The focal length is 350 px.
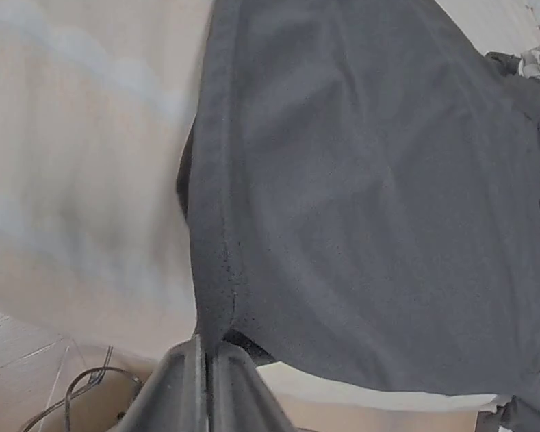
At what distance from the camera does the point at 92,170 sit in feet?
0.405

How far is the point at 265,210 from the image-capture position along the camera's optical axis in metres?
0.169

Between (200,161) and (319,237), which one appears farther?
(319,237)

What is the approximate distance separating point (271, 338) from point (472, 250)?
21.3 centimetres

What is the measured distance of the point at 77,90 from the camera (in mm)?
122

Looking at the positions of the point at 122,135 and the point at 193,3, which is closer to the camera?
the point at 122,135

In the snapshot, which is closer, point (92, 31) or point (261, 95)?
point (92, 31)

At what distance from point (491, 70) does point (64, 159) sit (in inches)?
20.15

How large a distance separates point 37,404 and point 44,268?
469 millimetres

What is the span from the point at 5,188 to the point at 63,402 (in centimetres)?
48.6

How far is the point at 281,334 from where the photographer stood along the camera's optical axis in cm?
17.0

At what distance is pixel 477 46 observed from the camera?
1.544ft

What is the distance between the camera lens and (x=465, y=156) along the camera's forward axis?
1.011 ft

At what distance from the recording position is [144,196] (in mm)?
136

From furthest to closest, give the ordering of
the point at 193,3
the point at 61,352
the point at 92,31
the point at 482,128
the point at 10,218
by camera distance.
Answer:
the point at 61,352 > the point at 482,128 > the point at 193,3 > the point at 92,31 > the point at 10,218

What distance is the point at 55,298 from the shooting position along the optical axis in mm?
126

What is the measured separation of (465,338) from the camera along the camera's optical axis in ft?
0.906

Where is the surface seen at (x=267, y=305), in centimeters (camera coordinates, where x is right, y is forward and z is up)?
(-0.1, 16.5, -4.1)

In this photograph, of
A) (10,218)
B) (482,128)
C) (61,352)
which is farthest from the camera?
(61,352)

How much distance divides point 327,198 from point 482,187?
21.5 cm

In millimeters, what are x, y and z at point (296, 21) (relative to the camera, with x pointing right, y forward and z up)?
(20, 204, 121)

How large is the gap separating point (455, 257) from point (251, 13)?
232 millimetres

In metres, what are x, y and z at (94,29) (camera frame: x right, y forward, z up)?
(-0.075, 0.129, 0.081)
